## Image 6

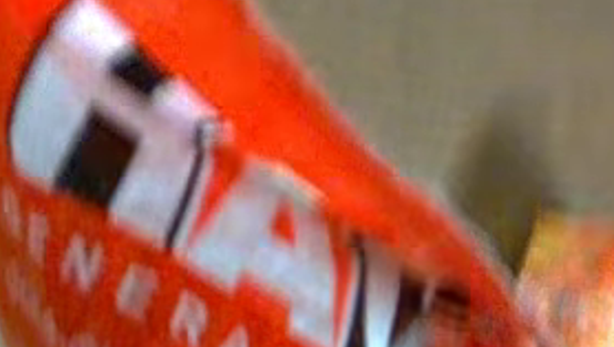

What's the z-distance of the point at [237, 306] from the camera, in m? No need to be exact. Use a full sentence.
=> The point at [237, 306] is at a depth of 0.07m.
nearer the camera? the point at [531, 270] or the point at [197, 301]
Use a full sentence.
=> Out of the point at [531, 270] and the point at [197, 301], closest to the camera is the point at [197, 301].
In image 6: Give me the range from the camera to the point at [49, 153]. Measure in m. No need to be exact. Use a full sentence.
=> Along the camera's viewing axis, the point at [49, 153] is 0.07m out.
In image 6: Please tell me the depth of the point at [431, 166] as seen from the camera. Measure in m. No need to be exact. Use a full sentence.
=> The point at [431, 166] has a depth from the camera of 0.27m.
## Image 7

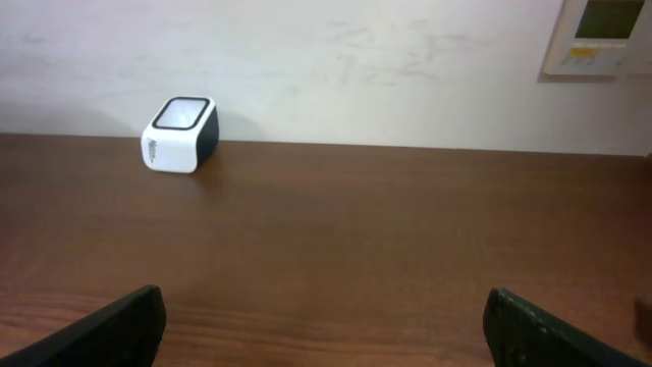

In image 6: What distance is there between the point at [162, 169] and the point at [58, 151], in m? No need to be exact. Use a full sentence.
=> The distance separating the point at [162, 169] and the point at [58, 151] is roughly 0.01m.
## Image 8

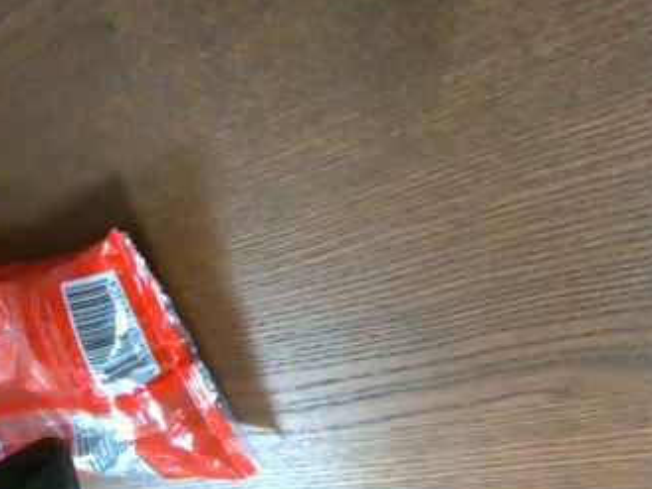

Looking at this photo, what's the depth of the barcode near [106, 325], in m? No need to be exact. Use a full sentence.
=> Seen from the camera, the barcode near [106, 325] lies at a depth of 0.23m.
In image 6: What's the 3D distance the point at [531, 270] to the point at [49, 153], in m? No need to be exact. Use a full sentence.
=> The distance separating the point at [531, 270] and the point at [49, 153] is roughly 0.24m.
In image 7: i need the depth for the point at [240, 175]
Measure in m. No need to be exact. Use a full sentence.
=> The point at [240, 175] is at a depth of 0.52m.
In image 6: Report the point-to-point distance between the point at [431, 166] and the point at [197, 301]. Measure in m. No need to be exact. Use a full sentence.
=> From the point at [431, 166] to the point at [197, 301] it is 0.20m.
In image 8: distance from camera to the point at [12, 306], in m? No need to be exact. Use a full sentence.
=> The estimated depth of the point at [12, 306] from the camera is 0.24m.
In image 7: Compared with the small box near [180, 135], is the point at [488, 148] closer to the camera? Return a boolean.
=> False
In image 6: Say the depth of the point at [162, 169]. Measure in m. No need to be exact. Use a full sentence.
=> The point at [162, 169] lies at roughly 0.08m from the camera.
